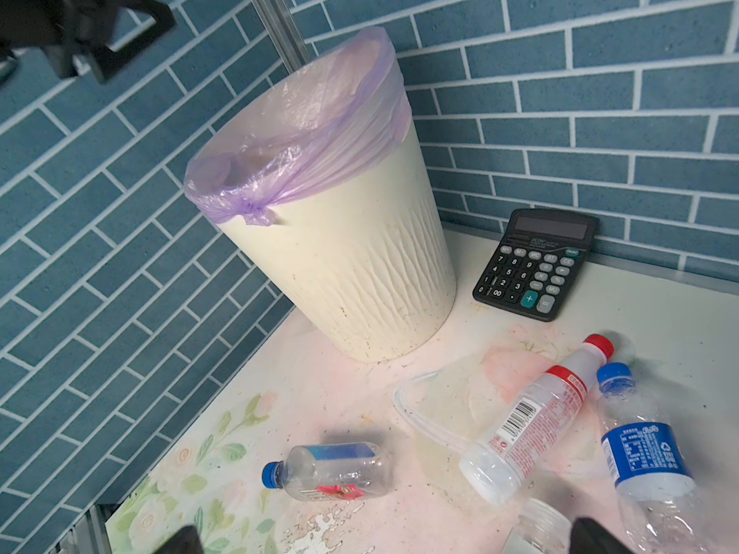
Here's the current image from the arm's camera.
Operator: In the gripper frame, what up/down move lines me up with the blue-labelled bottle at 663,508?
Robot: Down: 0.151 meters.
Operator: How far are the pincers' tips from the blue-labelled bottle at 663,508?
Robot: About 0.292 meters.
